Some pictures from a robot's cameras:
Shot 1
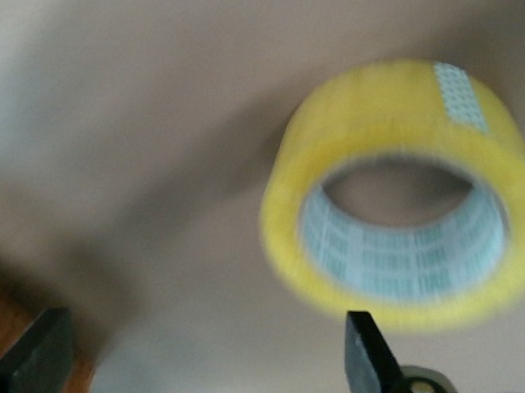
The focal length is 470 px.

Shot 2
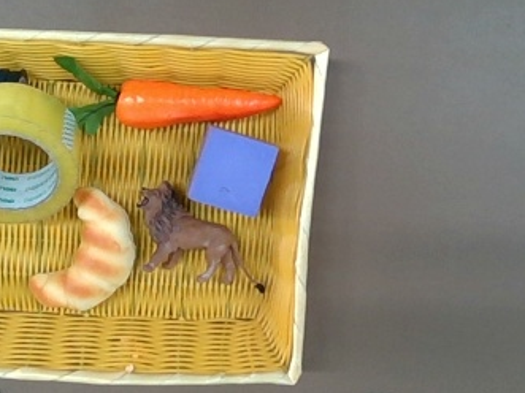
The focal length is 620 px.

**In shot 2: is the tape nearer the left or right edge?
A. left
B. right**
A

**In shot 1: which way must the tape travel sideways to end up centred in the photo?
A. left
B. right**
A

